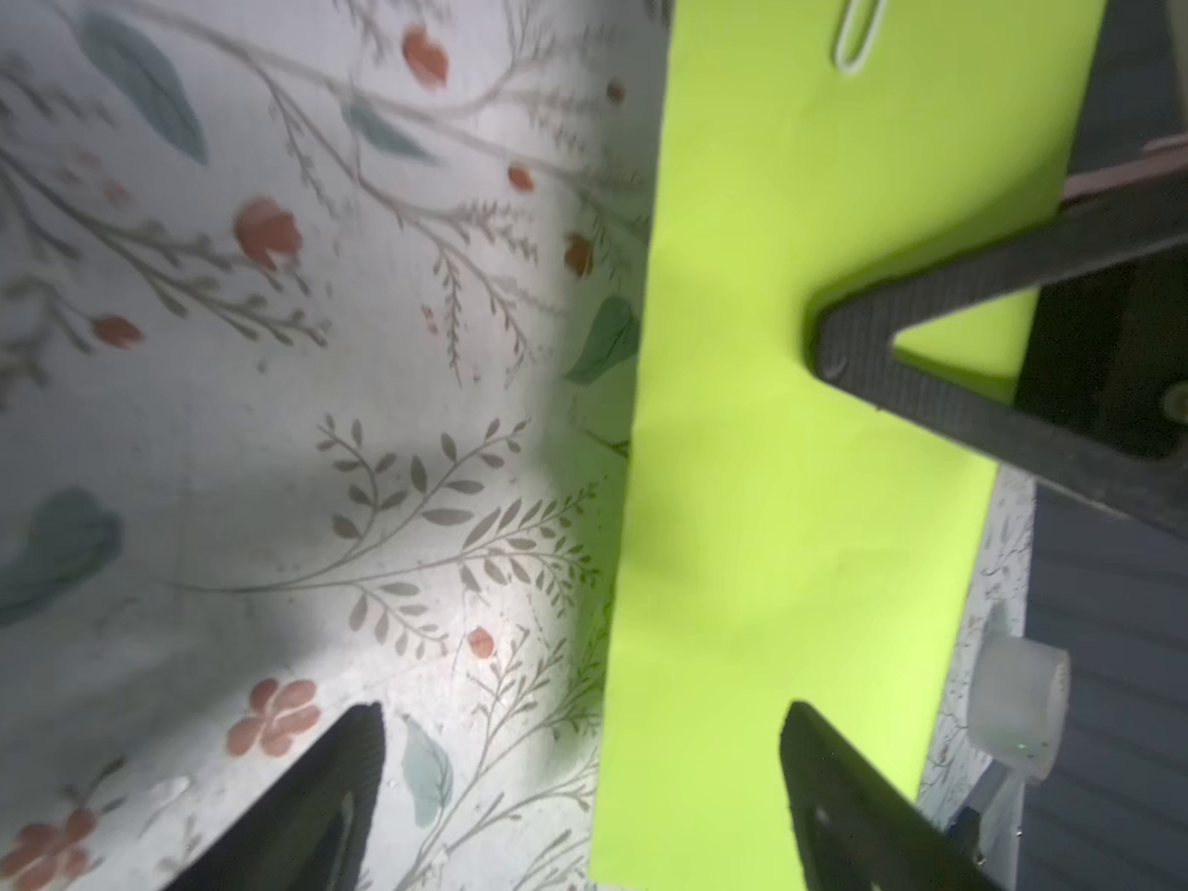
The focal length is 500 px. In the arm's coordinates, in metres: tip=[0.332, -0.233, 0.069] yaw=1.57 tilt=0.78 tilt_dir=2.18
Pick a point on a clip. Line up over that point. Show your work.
Clip: pixel (857, 34)
Where the gripper would land: (463, 640)
Gap right in the image ≈ 0.053 m
Gap up in the image ≈ 0.129 m
Image right, in the arm's axes = (cos(yaw), sin(yaw)) = (cos(1.57), sin(1.57)) = (0.001, 1.000)
Image up, in the arm's axes = (-sin(yaw), cos(yaw)) = (-1.000, 0.001)
Move = gap right * image right + gap up * image up = 0.053 * (0.001, 1.000) + 0.129 * (-1.000, 0.001) = (-0.129, 0.053) m
Target = tip + move = (0.332, -0.233) + (-0.129, 0.053) = (0.203, -0.180) m
Distance to move = sqrt((-0.129)^2 + 0.053^2) = 0.139 m
Already lined up (within 0.02 m)? 0.139 >= 0.02, so no
